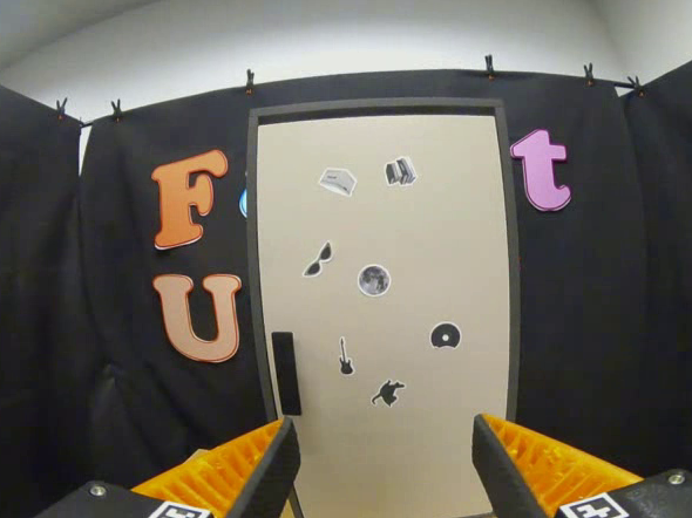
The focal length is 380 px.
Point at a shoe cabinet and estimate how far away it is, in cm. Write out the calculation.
Location: (386, 319)
Opposite edges: (263, 318), (517, 310)
Size in pixels = √((517 − 263)² + (318 − 310)²) = 254 px
Actual size ≈ 36.0 cm
Depth = focal length × actual size / size in pixels = 380 × 36.0 / 254 = 53.9 cm
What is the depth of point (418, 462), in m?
0.527
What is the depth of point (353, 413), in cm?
52.2
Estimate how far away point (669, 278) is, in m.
1.001
